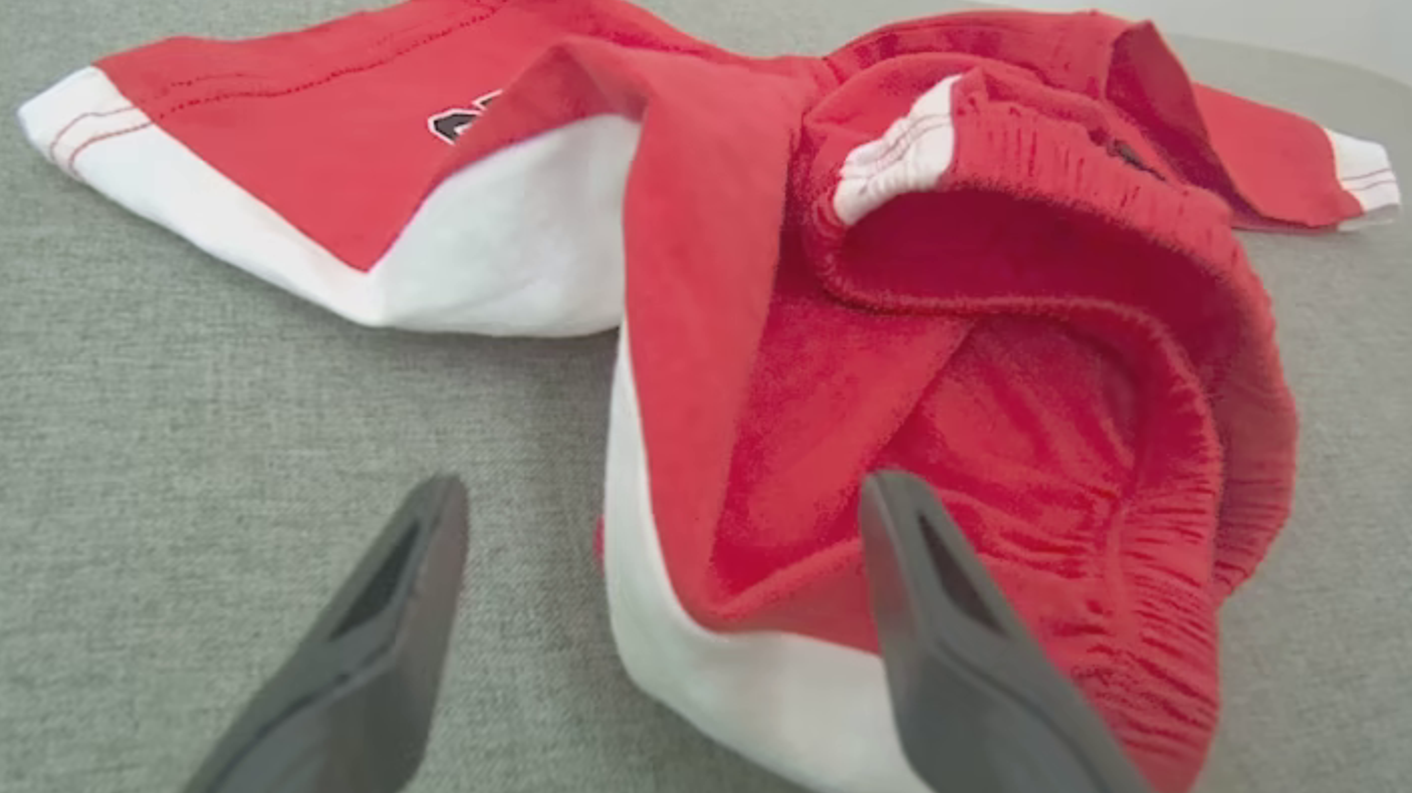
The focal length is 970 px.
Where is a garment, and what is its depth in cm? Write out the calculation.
Location: (888, 235)
Edges: (52, 88), (1284, 514)
Apparent span = √((1284 - 52)² + (514 - 88)²) = 1304 px
Physical span ≈ 26.2 cm
Depth = focal length × physical span / apparent span = 970 × 26.2 / 1304 = 19.5 cm
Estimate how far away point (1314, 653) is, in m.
0.199
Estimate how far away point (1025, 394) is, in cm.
20.3
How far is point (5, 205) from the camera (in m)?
0.192
